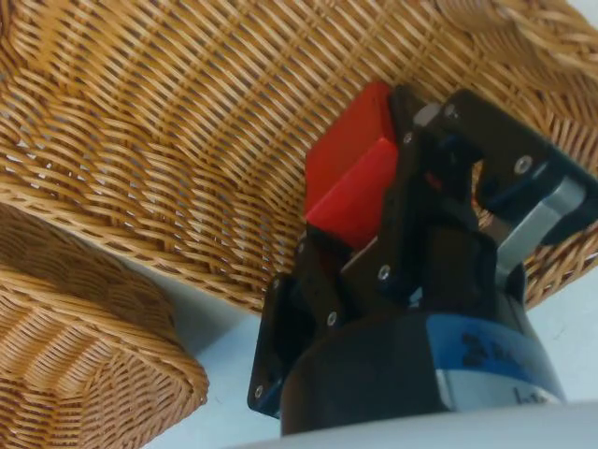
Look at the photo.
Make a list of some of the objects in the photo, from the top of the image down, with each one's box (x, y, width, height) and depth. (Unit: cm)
- brown wicker basket: [0, 0, 598, 311]; 27.6 cm
- brown wicker basket: [0, 206, 207, 243]; 39.6 cm

